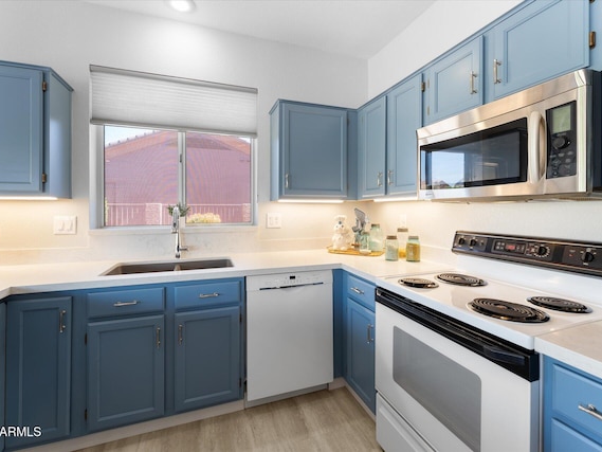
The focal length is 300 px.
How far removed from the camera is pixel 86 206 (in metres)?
2.13

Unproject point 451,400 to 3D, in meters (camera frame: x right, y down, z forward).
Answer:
(0.59, 0.69, 1.17)

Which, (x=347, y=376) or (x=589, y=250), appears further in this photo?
(x=347, y=376)

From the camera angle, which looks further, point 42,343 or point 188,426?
point 188,426

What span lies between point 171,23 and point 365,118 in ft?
5.41

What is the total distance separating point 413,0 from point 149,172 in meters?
2.31

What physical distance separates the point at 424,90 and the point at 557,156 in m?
0.92

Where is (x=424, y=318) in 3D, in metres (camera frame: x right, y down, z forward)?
(0.53, 0.40, 1.28)

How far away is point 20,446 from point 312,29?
10.5 feet

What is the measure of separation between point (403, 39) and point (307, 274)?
205cm

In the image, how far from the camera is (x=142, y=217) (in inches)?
94.0

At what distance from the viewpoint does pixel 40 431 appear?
60.7 inches

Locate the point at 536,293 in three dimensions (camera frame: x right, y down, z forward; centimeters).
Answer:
(108, 31, 136)

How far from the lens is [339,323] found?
2.12 meters

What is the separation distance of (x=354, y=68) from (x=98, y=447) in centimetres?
339

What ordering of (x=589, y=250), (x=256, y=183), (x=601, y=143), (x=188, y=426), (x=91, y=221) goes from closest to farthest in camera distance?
1. (x=601, y=143)
2. (x=589, y=250)
3. (x=188, y=426)
4. (x=91, y=221)
5. (x=256, y=183)

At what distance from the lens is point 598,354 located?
2.52ft

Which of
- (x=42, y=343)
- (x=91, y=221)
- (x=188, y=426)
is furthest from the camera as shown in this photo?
(x=91, y=221)

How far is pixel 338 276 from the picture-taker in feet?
6.92

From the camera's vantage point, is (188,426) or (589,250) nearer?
(589,250)

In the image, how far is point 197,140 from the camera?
2509 mm

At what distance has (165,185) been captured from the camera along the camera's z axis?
244 cm

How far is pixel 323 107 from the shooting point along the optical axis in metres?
2.40
